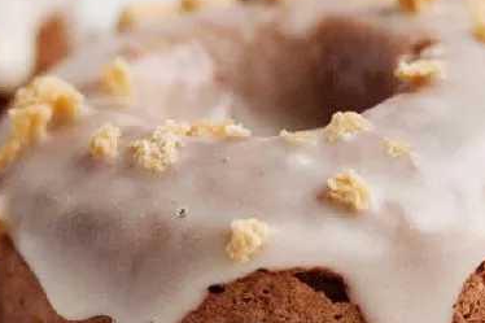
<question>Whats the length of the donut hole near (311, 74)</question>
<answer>2.5 centimeters</answer>
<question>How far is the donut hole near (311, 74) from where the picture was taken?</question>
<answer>22.4 centimeters</answer>
